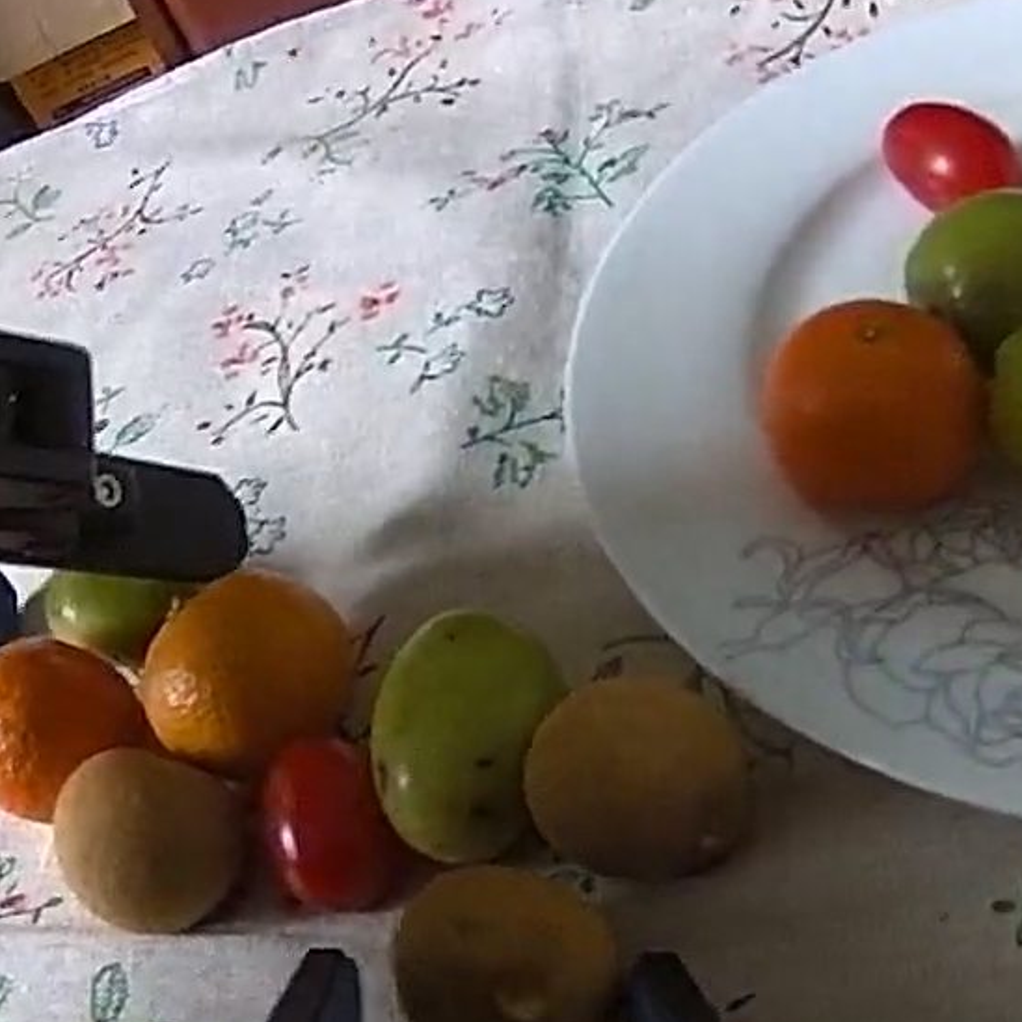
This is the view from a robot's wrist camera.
[request] If you extend the line from the green mango at (466, 689) through the brown round fruit at (632, 764) beyond the brown round fruit at (632, 764), does it keep heading left or right horizontally? Return JSON.
[reply] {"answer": "right"}
[request] Which direction would be a mistaken instruction for sliding from the green mango at (466, 689) over to the cherry tomato at (942, 151) in this image, right or left? Return JSON.
[reply] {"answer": "left"}
[request] If the cherry tomato at (942, 151) were nudged slightly to the right in the image, would the gap between it and the brown round fruit at (632, 764) in the photo shrink? Return JSON.
[reply] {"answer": "no"}
